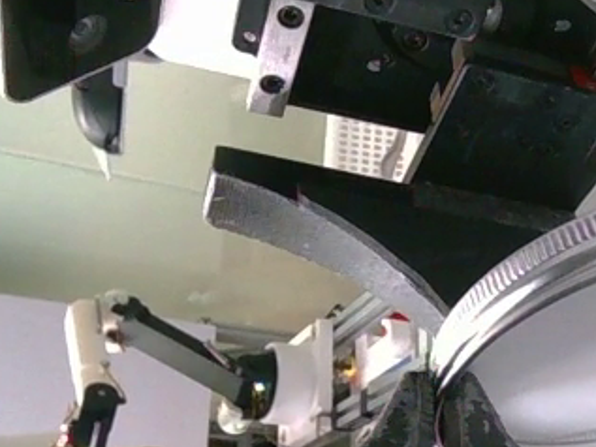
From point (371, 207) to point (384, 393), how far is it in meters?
0.760

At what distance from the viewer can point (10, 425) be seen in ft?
6.410

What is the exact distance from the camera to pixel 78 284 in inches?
87.92

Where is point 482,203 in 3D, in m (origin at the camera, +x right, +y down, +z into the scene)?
(0.049, -0.005, 0.212)

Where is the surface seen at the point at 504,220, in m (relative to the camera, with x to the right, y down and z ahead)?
(0.055, -0.001, 0.209)

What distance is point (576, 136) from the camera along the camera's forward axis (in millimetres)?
199

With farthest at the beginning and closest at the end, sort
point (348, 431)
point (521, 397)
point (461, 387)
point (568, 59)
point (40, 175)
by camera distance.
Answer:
point (40, 175) → point (348, 431) → point (568, 59) → point (521, 397) → point (461, 387)

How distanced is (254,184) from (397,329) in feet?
2.452

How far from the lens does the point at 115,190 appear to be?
192.2 centimetres

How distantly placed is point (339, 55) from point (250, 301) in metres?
2.048

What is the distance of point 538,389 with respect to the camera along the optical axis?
5.98 inches

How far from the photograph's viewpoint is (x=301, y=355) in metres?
1.092

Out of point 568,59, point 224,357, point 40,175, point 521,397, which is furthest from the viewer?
point 40,175

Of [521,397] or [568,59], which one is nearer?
[521,397]

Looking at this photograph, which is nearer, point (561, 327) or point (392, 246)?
point (561, 327)

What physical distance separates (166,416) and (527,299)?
196.0cm

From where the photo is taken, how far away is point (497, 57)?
0.187 metres

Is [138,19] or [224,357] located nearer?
[138,19]

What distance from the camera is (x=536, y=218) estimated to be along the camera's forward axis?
0.213 metres

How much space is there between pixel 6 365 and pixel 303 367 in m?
1.187

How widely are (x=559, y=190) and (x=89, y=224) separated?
1.898 meters

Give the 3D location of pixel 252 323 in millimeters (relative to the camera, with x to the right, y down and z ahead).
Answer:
(-117, 284, 2314)

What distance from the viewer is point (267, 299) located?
221.6cm
